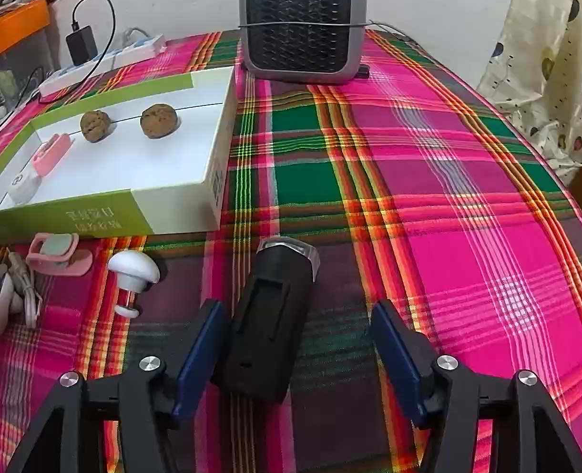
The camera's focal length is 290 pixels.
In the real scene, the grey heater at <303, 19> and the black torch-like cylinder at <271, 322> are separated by 24.2 centimeters, point to point.
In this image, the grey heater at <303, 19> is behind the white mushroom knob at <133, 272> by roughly 8.9 centimeters.
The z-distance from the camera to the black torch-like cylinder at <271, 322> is 10.5 centimeters.
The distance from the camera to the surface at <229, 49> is 35.6 centimeters.
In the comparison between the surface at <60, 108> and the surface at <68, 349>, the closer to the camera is the surface at <68, 349>.
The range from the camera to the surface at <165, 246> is 14.7 centimeters.
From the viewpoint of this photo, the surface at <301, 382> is 10.7 centimeters away.
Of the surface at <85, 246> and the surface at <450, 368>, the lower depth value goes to the surface at <450, 368>.
